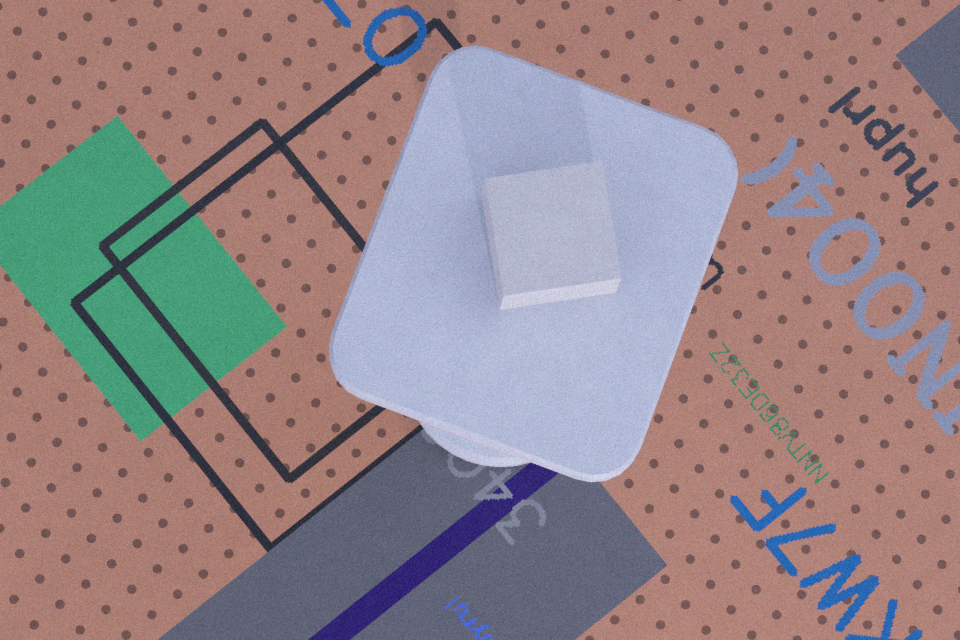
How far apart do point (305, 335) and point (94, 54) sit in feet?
0.343

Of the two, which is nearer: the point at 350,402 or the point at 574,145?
the point at 574,145

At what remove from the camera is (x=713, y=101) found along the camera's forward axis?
1.198m

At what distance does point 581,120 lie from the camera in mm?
998

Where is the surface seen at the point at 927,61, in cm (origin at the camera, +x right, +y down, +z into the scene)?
(13.3, -7.7, 120.3)

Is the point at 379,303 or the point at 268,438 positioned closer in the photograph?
the point at 379,303

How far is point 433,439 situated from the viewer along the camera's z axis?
1177 millimetres

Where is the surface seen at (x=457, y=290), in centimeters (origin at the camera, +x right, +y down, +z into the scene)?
(-0.6, -0.7, 99.0)

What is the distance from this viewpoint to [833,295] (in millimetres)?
1191

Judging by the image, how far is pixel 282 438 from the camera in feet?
3.864

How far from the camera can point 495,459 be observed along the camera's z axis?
3.844 feet

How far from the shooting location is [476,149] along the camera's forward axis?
0.995 meters

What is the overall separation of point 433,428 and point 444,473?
15 mm

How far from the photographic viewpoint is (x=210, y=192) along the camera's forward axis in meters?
1.188

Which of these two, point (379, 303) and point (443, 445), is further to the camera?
point (443, 445)

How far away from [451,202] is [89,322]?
0.218 meters

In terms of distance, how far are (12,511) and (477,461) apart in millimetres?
136

